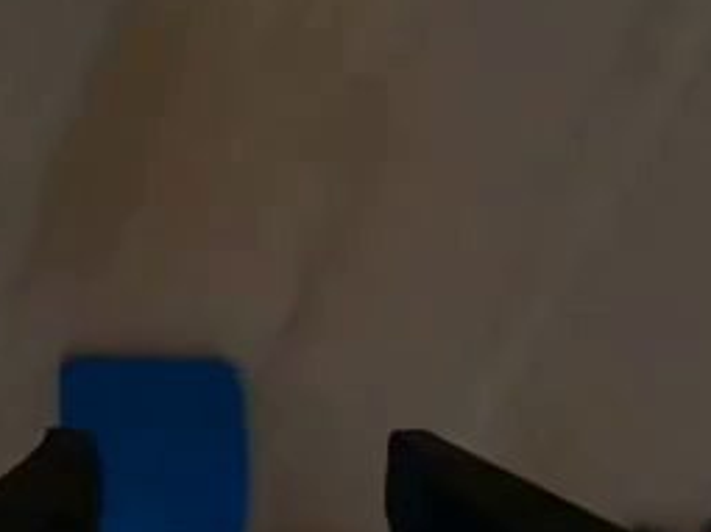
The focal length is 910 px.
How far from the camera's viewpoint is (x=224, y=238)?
0.151 metres

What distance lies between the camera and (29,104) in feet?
0.444

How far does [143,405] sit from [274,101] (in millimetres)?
53

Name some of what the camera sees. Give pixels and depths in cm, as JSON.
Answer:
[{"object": "blue block", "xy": [151, 460], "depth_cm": 13.5}]

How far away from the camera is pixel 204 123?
14.5 centimetres

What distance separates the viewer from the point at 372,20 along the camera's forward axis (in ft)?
0.491

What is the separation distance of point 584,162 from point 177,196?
0.235 ft

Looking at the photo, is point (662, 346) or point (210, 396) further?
point (662, 346)

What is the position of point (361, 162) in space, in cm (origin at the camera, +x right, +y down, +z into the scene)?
(0.0, -1.7, 15.6)

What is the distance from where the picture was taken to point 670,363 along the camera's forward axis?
188mm

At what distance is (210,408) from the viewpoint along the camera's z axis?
14.4 centimetres

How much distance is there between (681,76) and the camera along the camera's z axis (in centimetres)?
17.0

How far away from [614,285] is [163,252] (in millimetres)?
84

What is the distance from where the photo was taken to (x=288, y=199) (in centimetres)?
15.3

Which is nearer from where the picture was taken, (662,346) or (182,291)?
(182,291)

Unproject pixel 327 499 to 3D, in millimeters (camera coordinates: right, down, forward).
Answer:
(-6, 45, 173)

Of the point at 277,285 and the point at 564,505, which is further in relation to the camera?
the point at 277,285

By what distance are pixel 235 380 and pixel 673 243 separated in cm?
8.5
